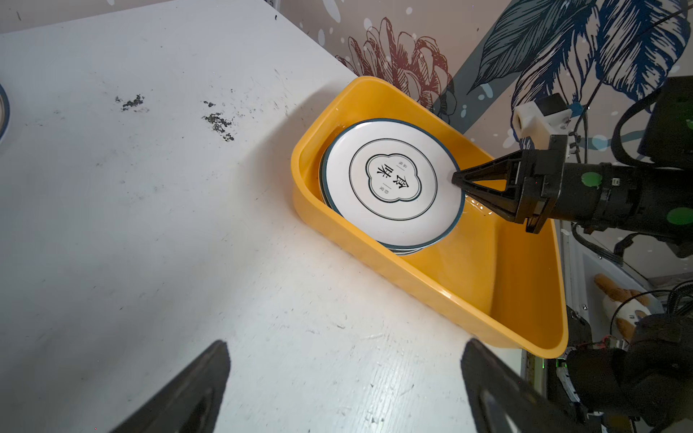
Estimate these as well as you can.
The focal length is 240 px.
left/right shift for the plastic bin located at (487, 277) (metres; use signs: + is left) = -0.214
remaining stroke from the jaw tips to the plastic bin (metres) = 0.216
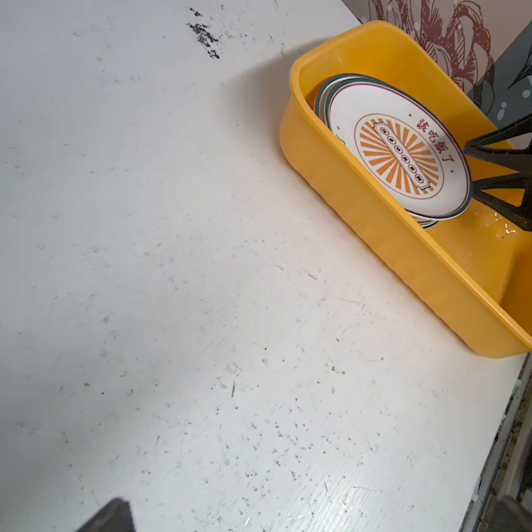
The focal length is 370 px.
left/right shift for the mustard plastic bin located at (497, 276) (metres; count left as positive) = -0.240
remaining stroke from the jaw tips to the mustard plastic bin (metres) = 0.365
